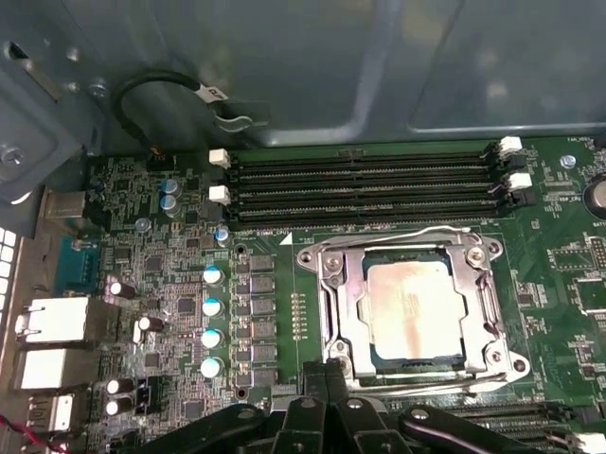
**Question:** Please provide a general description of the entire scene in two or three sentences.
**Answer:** The photo looks into a metal enclosure containing a green circuit board, with a processor held in a metal frame and long dark memory slots with white end clips above it. Small electronic components and metal ports line the left side, and a black cable runs along the grey metal wall. Dark gripper fingers reach in from the bottom edge.

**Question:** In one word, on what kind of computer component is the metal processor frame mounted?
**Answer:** Motherboard

**Question:** Between the spot at pixel (66, 288) and the cpu at (415, 307), how far is it?
**Answer:** 16.0 cm.

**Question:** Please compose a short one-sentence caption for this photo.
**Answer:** A robotic gripper is positioned over the inside of an open computer.

